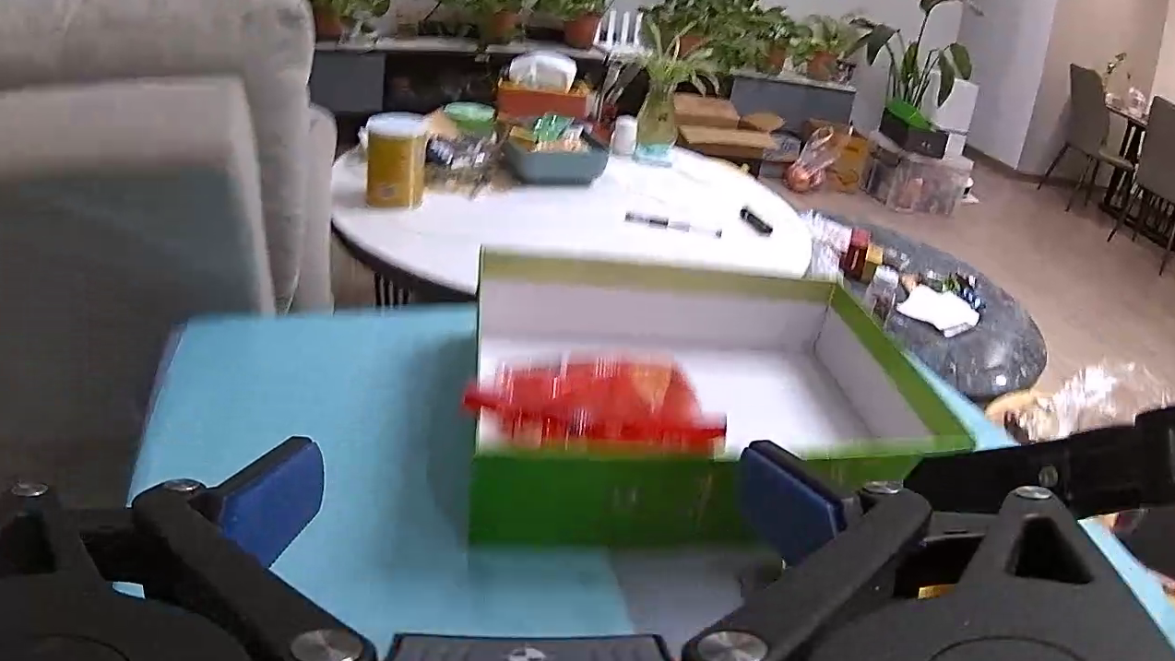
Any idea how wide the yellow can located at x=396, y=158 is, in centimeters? About 8.1 centimeters across.
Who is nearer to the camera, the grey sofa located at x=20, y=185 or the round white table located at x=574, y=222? the grey sofa
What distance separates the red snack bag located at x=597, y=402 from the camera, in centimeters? It's about 31.9 centimeters away.
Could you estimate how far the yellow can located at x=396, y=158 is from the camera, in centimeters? Its depth is about 91.3 centimeters.
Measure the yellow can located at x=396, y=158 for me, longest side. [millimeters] About 134 millimeters, I think.
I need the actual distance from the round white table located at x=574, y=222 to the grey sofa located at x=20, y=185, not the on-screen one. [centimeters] roughly 72.7 centimeters
